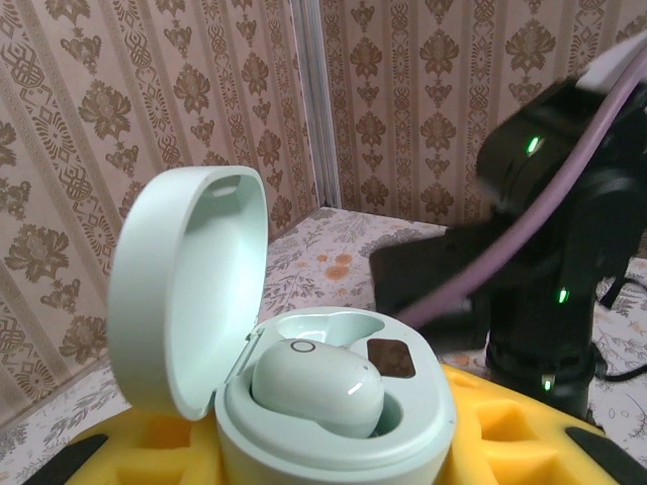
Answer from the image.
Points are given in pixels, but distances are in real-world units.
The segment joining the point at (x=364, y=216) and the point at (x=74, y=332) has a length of 54 centimetres.
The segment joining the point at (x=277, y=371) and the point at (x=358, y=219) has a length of 75 centimetres.
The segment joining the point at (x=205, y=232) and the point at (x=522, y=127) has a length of 18 centimetres.
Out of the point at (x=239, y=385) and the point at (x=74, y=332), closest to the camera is the point at (x=239, y=385).
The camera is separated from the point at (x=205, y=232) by 8 centimetres.
